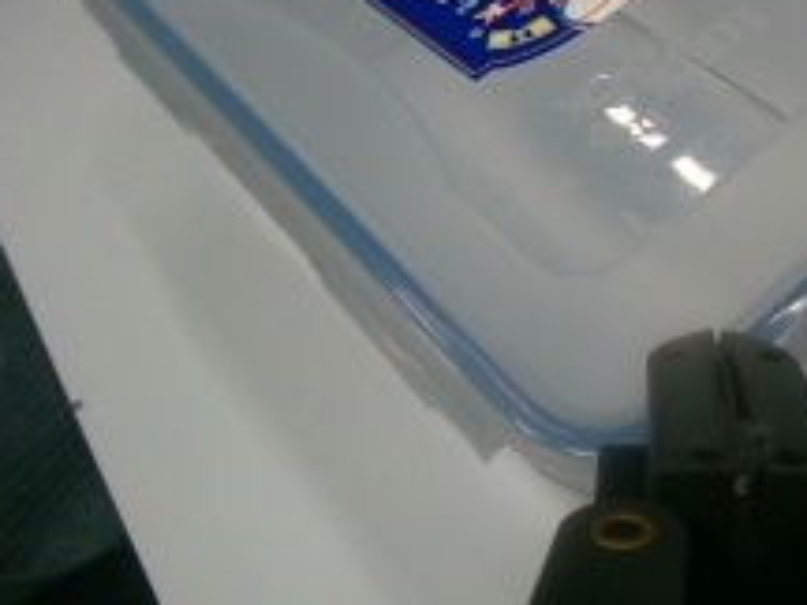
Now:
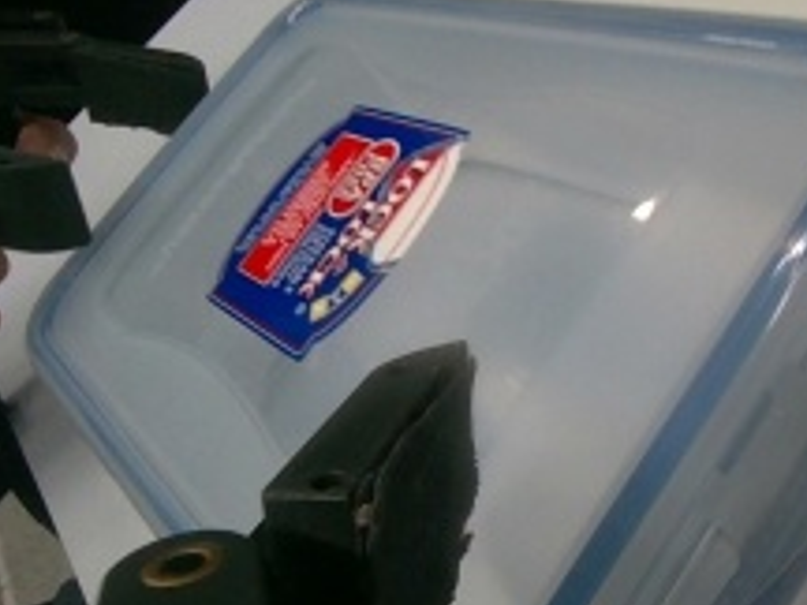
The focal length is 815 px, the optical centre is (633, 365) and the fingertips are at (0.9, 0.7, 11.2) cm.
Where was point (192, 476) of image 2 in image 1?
[321, 152]
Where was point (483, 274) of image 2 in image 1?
[689, 65]
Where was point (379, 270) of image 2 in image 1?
[573, 26]
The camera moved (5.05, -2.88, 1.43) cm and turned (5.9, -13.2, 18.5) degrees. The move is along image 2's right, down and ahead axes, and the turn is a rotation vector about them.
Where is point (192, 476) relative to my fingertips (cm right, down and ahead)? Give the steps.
Same point in image 1: (321, 152)
Lens distortion: small
Corrected for the turn = (321, 152) rotated by (-5.9, 13.2, -18.5) degrees = (489, 321)
Disparity in x = 489 - 192 = 297 px
Pixels from centre = 489 - 633 = -144 px
Depth = (focal length · move right - pixels from centre · move ahead) / disparity = (815 · 5.05 - (-144) · 1.43) / 297 = (4115.75 - (-205.92)) / 297 = 4321.67 / 297 = 14.6 cm
Right of the camera = (x - centre x) · depth / focal length = (192 - 633) · 14.6 / 815 = -7.9 cm
Down from the camera = (y - centre y) · depth / focal length = (476 - 365) · 14.6 / 815 = 2.0 cm
Offset = (right, down, depth) - fingertips = (-7.9, 2.0, 14.6) - (0.9, 0.7, 11.2) = (-8.8, 1.3, 3.4) cm
Would closing now pinch that exact spot? no
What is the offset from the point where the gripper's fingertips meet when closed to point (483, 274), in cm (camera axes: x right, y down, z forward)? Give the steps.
Same point in image 1: (689, 65)
Lens distortion: small
Corrected for the turn = (689, 65) rotated by (-5.9, 13.2, -18.5) degrees = (789, 117)
Disparity in x = 789 - 483 = 306 px
Pixels from centre = 789 - 633 = 156 px
Depth = (focal length · move right - pixels from centre · move ahead) / disparity = (815 · 5.05 - 156 · 1.43) / 306 = (4115.75 - 223.08) / 306 = 3892.67 / 306 = 12.7 cm
Right of the camera = (x - centre x) · depth / focal length = (483 - 633) · 12.7 / 815 = -2.3 cm
Down from the camera = (y - centre y) · depth / focal length = (274 - 365) · 12.7 / 815 = -1.4 cm
Offset = (right, down, depth) - fingertips = (-2.3, -1.4, 12.7) - (0.9, 0.7, 11.2) = (-3.2, -2.1, 1.5) cm
Would closing now pinch that exact spot? no
